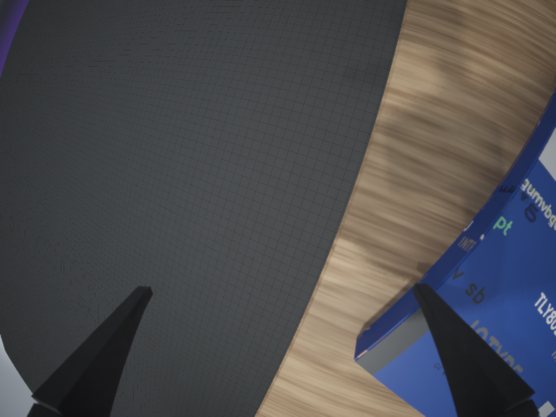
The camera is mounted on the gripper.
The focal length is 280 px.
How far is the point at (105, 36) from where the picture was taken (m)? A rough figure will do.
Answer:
1.15 m
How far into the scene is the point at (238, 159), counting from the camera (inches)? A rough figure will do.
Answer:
36 in
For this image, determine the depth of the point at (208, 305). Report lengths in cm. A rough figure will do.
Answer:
101 cm
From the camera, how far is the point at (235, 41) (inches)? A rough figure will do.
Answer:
35 in
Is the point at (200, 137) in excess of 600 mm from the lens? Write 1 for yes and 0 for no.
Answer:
1
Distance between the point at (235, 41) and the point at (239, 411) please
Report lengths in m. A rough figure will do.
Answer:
1.57 m
